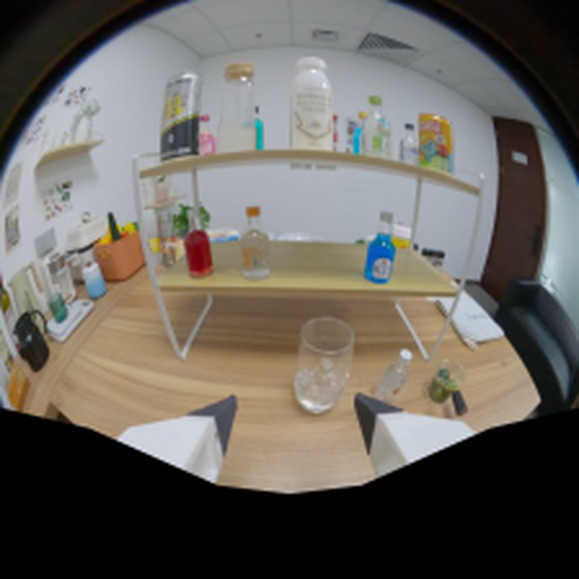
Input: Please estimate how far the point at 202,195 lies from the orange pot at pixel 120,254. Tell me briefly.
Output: Roughly 1.573 meters.
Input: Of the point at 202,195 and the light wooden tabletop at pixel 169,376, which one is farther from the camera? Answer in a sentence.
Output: The point at 202,195 is the more distant one.
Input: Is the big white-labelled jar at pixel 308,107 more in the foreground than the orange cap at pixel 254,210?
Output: yes
